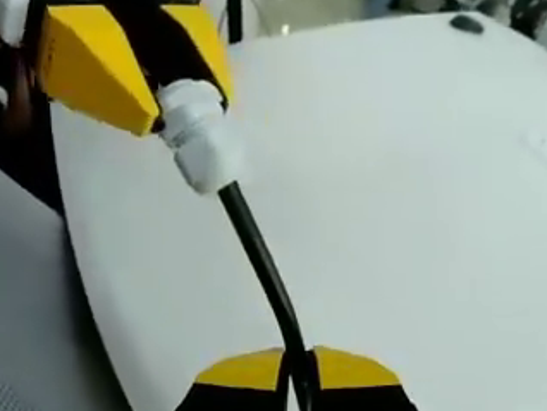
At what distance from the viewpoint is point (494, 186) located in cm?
38.0

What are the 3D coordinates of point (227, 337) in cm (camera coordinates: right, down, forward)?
(-3.4, 10.1, 26.2)

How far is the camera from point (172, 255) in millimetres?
310

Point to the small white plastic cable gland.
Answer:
(202, 138)

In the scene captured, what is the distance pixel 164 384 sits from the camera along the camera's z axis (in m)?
0.233

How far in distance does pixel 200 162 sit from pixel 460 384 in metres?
0.261

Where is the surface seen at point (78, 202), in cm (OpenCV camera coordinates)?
(-20.6, 0.0, 34.6)

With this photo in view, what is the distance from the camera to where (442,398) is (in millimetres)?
225

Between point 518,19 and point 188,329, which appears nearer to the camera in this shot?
point 188,329

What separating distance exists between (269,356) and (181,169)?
5.8 cm

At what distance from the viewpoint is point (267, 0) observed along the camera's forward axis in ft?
9.653

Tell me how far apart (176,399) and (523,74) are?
2.765 ft

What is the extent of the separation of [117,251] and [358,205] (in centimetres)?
23.5

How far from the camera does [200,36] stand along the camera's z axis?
0.115 metres

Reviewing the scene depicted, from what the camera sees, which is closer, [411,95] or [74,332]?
[74,332]

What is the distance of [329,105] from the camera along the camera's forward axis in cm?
47.8

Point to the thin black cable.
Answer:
(260,248)

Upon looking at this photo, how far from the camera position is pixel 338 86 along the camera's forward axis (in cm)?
51.6

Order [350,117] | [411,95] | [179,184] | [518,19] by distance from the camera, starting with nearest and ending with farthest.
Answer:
[179,184] < [350,117] < [411,95] < [518,19]
